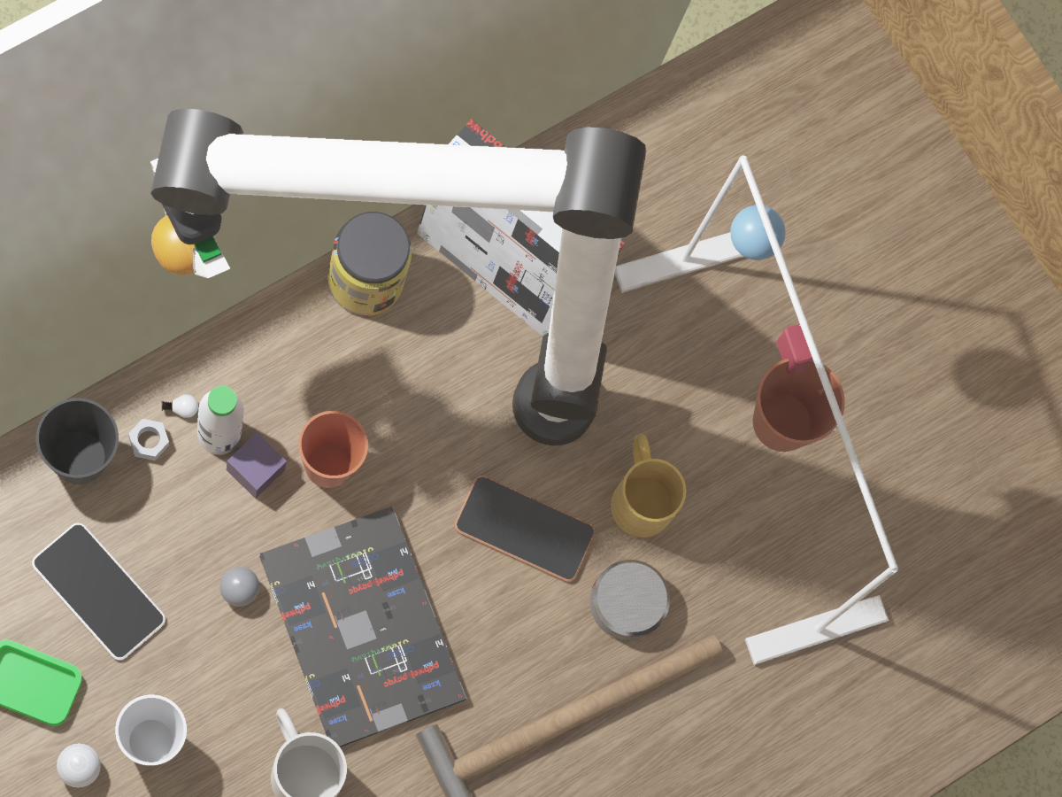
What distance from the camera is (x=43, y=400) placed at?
156.56 inches

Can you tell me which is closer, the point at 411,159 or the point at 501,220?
the point at 411,159

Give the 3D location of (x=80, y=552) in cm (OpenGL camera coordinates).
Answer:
(-48.5, -16.5, -319.4)

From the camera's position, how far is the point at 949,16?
3295 millimetres

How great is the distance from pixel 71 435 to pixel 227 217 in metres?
0.536

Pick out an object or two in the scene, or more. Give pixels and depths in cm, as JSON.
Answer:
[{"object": "plug", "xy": [794, 349], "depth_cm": 299.2}, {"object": "cup", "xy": [795, 407], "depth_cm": 309.6}]

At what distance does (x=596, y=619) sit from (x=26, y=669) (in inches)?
24.24

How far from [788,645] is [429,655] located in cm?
39.6

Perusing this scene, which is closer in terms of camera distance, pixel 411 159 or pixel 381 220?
pixel 411 159

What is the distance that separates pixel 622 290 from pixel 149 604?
2.089 ft

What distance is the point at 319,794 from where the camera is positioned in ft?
10.384

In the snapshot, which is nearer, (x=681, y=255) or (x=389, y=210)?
(x=681, y=255)

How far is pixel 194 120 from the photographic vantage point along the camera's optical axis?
2.698 metres

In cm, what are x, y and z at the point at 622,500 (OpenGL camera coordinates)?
(9.9, -11.1, -321.3)

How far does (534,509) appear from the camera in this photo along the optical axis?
10.719 feet

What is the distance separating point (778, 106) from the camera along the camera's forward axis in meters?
3.429

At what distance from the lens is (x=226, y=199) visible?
2710 millimetres

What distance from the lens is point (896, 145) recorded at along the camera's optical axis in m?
3.436
